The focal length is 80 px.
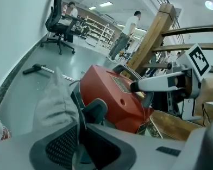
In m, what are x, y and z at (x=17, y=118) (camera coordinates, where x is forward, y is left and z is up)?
(0.251, 0.461, -0.195)

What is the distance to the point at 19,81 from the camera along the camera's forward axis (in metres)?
0.396

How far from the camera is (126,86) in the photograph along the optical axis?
0.218 meters

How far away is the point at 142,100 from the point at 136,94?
0.062 ft

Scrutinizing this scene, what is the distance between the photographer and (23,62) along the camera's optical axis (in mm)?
507

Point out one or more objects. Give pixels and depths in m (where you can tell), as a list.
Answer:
- standing person (128, 29)
- wooden railing (154, 36)
- grey dust bag (53, 104)
- black office chair (55, 24): 0.843 m

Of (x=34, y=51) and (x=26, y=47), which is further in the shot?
(x=34, y=51)

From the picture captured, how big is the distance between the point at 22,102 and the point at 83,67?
37.50 inches

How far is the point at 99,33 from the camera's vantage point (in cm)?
487.0

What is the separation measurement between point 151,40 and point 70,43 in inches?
80.64

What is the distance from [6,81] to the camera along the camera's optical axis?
262 millimetres

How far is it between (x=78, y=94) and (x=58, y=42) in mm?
1466

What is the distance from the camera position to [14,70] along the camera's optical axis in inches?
13.97

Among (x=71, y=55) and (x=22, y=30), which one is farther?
(x=71, y=55)

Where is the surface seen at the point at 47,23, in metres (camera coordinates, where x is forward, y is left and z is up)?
(0.854, 0.840, 0.980)

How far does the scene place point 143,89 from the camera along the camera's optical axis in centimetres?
17.3

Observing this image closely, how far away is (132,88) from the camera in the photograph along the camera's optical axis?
212 mm
